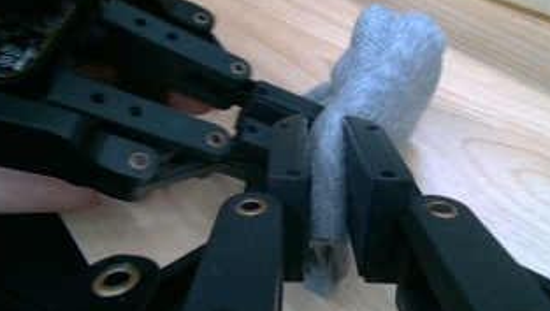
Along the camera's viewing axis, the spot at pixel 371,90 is 100 mm out.
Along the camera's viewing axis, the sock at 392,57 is 99 mm out.
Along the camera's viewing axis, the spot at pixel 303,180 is 74 mm out.
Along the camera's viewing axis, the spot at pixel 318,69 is 189 mm out.
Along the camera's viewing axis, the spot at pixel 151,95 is 143 mm out.
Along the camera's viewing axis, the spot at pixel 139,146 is 107 mm out.
